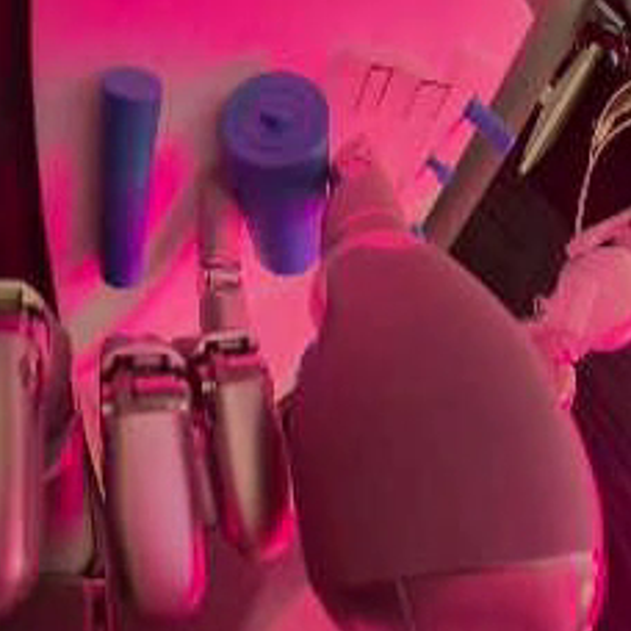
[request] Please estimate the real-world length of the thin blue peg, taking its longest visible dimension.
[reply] 47 millimetres.
